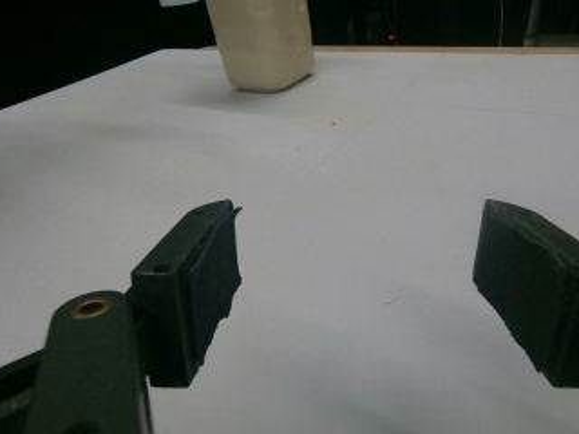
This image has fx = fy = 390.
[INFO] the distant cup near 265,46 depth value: 382 mm.
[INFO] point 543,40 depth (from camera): 1374 mm.
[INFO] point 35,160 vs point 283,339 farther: Point 35,160.
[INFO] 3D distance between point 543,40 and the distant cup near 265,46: 1472 mm.
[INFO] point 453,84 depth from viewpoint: 348 mm.
